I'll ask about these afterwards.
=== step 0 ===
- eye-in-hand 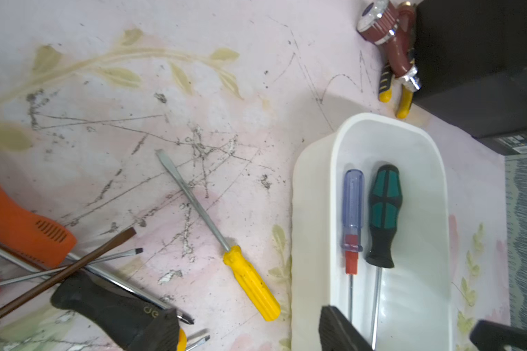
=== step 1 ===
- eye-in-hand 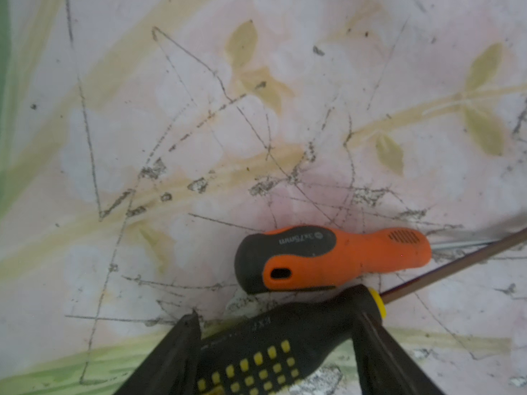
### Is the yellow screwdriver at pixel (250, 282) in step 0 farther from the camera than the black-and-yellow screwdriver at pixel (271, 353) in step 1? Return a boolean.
True

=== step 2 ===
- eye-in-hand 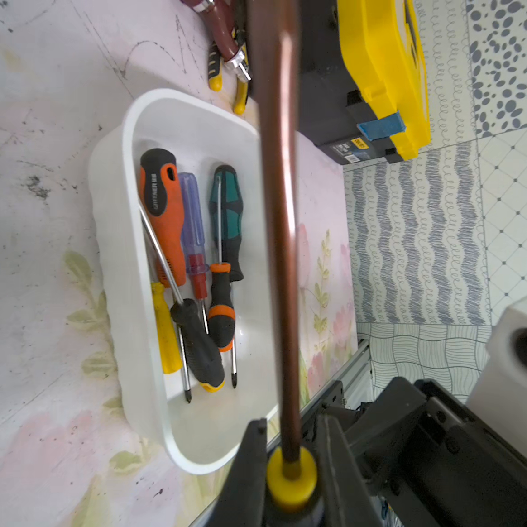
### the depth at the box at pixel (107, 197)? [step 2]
19.2 centimetres.

